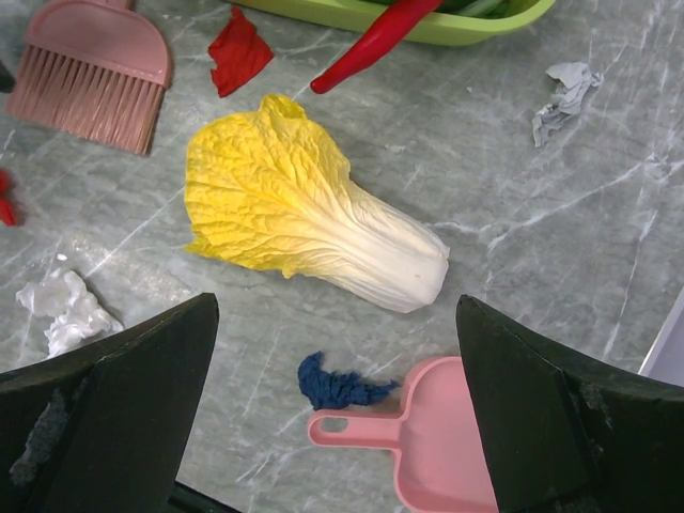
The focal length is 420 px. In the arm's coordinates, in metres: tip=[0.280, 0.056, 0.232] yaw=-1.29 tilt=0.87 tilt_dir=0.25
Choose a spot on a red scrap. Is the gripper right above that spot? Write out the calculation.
Red scrap: at (241, 53)
Going straight down, the gripper lands at: (336, 278)
Gap right in the picture ≈ -0.083 m
Gap up in the picture ≈ 0.192 m
Picture right, in the arm's axes = (cos(yaw), sin(yaw)) = (cos(-1.29), sin(-1.29)) = (0.277, -0.961)
Picture up, in the arm's axes = (-sin(yaw), cos(yaw)) = (0.961, 0.277)
Move = gap right × picture right + gap up × picture up = -0.083 × (0.277, -0.961) + 0.192 × (0.961, 0.277) = (0.162, 0.133) m
New position = tip + move = (0.280, 0.056) + (0.162, 0.133) = (0.442, 0.189) m
Length of the move = √(0.162² + 0.133²) = 0.210 m
Lined up (within 0.02 m)? 0.210 ≥ 0.02, so no
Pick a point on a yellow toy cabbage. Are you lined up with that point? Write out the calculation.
Yellow toy cabbage: at (274, 202)
Going straight down, the gripper lands at: (336, 278)
Gap right in the picture ≈ -0.041 m
Gap up in the picture ≈ 0.052 m
Picture right, in the arm's axes = (cos(yaw), sin(yaw)) = (cos(-1.29), sin(-1.29)) = (0.277, -0.961)
Picture up, in the arm's axes = (-sin(yaw), cos(yaw)) = (0.961, 0.277)
Move = gap right × picture right + gap up × picture up = -0.041 × (0.277, -0.961) + 0.052 × (0.961, 0.277) = (0.039, 0.054) m
New position = tip + move = (0.280, 0.056) + (0.039, 0.054) = (0.319, 0.110) m
Length of the move = √(0.039² + 0.054²) = 0.067 m
Lined up (within 0.02 m)? 0.067 ≥ 0.02, so no
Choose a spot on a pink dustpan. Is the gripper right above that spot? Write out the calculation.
Pink dustpan: at (431, 437)
Going straight down, the gripper lands at: (336, 278)
Gap right in the picture ≈ 0.085 m
Gap up in the picture ≈ -0.148 m
Picture right, in the arm's axes = (cos(yaw), sin(yaw)) = (cos(-1.29), sin(-1.29)) = (0.277, -0.961)
Picture up, in the arm's axes = (-sin(yaw), cos(yaw)) = (0.961, 0.277)
Move = gap right × picture right + gap up × picture up = 0.085 × (0.277, -0.961) + (-0.148) × (0.961, 0.277) = (-0.119, -0.123) m
New position = tip + move = (0.280, 0.056) + (-0.119, -0.123) = (0.161, -0.067) m
Length of the move = √((-0.119)² + (-0.123)²) = 0.171 m
Lined up (within 0.02 m)? 0.171 ≥ 0.02, so no
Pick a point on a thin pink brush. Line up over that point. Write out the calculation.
Thin pink brush: at (93, 77)
Going straight down, the gripper lands at: (336, 278)
Gap right in the picture ≈ -0.206 m
Gap up in the picture ≈ 0.169 m
Picture right, in the arm's axes = (cos(yaw), sin(yaw)) = (cos(-1.29), sin(-1.29)) = (0.277, -0.961)
Picture up, in the arm's axes = (-sin(yaw), cos(yaw)) = (0.961, 0.277)
Move = gap right × picture right + gap up × picture up = -0.206 × (0.277, -0.961) + 0.169 × (0.961, 0.277) = (0.105, 0.245) m
New position = tip + move = (0.280, 0.056) + (0.105, 0.245) = (0.385, 0.301) m
Length of the move = √(0.105² + 0.245²) = 0.267 m
Lined up before moving (within 0.02 m)? 0.267 ≥ 0.02, so no
